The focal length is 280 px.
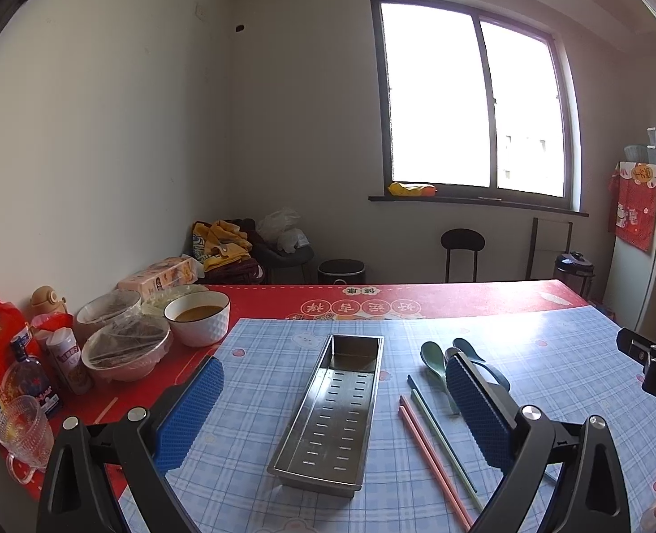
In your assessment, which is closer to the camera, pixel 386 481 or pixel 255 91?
pixel 386 481

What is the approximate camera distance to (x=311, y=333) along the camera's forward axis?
0.552 meters

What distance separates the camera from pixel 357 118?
1291 mm

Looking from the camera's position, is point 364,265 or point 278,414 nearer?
point 278,414

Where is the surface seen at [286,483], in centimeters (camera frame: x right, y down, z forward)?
(-4.6, 23.5, 22.8)

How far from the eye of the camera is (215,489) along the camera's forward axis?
0.215 m

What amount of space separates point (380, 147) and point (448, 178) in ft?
1.514

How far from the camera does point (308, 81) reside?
4.085 ft

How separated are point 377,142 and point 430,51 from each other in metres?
0.760

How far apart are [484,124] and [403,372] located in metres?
1.604

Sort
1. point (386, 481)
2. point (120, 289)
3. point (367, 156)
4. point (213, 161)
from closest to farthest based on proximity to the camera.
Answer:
point (386, 481), point (120, 289), point (213, 161), point (367, 156)

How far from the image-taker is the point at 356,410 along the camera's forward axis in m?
0.344

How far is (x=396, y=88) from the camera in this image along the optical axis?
131.3cm

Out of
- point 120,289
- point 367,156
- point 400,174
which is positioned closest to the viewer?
point 120,289

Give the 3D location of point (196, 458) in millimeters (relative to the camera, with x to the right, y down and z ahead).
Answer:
(-168, 239, 255)

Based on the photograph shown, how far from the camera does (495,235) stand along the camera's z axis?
1.379 metres

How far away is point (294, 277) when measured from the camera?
55.83 inches

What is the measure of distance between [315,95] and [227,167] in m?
0.621

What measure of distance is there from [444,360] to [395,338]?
0.413 feet

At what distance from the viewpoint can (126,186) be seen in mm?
677

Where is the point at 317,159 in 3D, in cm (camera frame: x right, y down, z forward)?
(-5.6, -55.8, 136.6)

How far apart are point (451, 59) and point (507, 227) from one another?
1095mm

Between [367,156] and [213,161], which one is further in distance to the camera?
[367,156]
